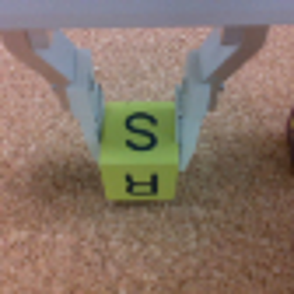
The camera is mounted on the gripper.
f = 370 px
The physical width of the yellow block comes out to 1.3 in.
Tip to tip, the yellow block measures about 1.9 in.
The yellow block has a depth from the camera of 6.6 in.
